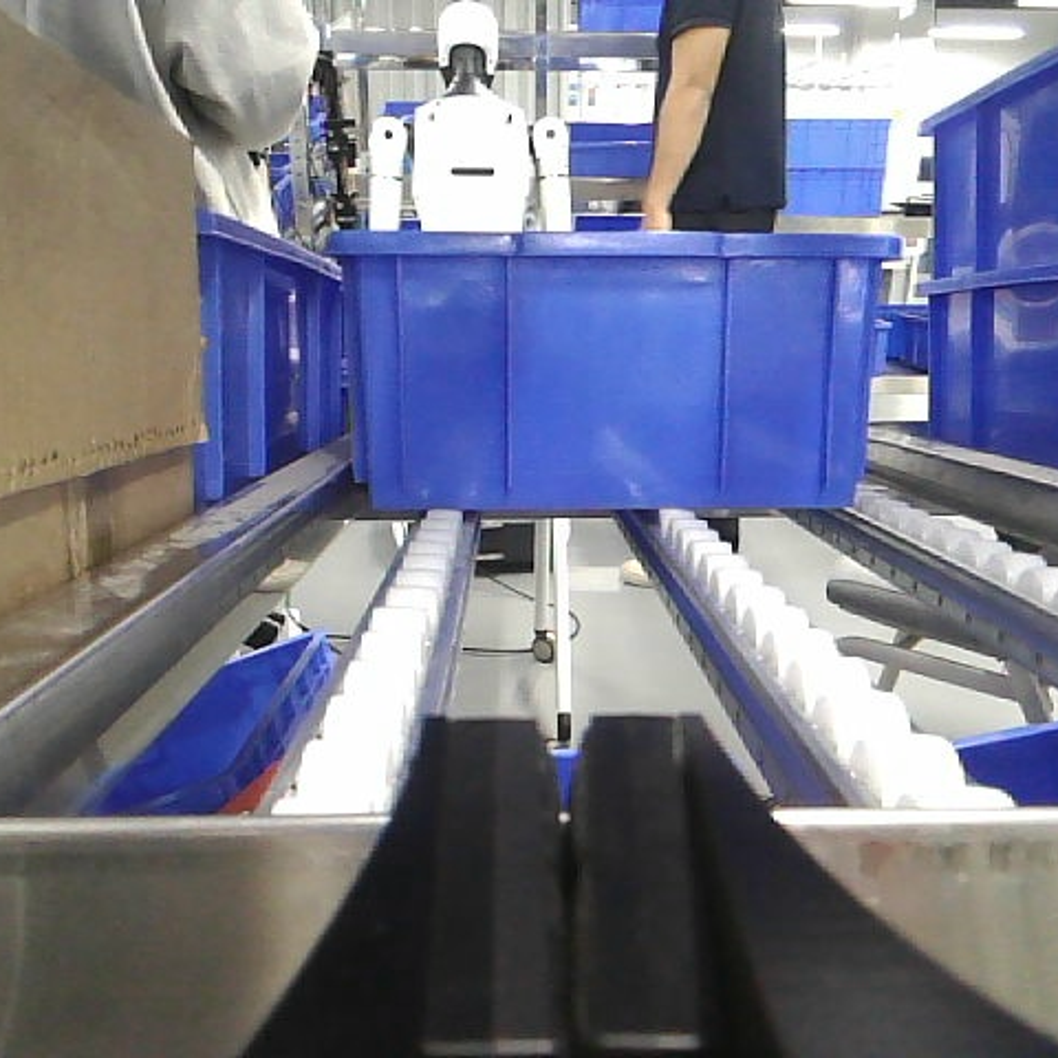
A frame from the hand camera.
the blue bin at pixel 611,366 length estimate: 331 mm
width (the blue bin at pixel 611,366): 175 mm
